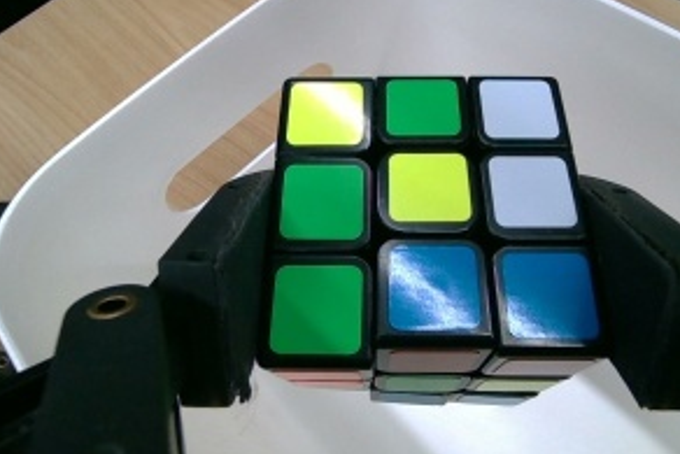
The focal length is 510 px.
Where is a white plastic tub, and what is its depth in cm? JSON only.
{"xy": [418, 1], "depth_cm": 19.7}
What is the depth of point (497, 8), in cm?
18.1
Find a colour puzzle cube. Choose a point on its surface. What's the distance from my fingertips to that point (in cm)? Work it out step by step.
Where the fingertips would meet: pixel (420, 222), depth: about 11.2 cm
Colour puzzle cube: pixel (431, 294), depth: about 8.4 cm
Forward = object depth - fingertip depth = 8.4 - 11.2 = -2.8 cm
Right of the fingertips: about 0.0 cm
Down from the fingertips: about 1.0 cm
Total distance = sqrt(forward^2 + right^2 + down^2) = sqrt((-2.8)^2 + 0.0^2 + 1.0^2) = 3.0 cm
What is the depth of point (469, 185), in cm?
9.4
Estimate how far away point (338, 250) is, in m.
0.088
